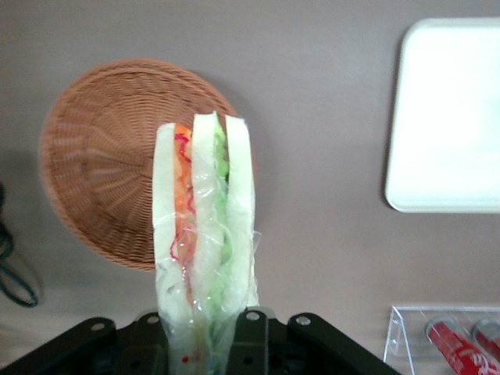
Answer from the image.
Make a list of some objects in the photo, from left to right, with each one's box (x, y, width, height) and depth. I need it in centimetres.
1. brown wicker basket: [41, 59, 195, 211]; 43.9 cm
2. white tray: [386, 18, 114, 194]; 45.0 cm
3. red soda can: [425, 316, 75, 59]; 45.4 cm

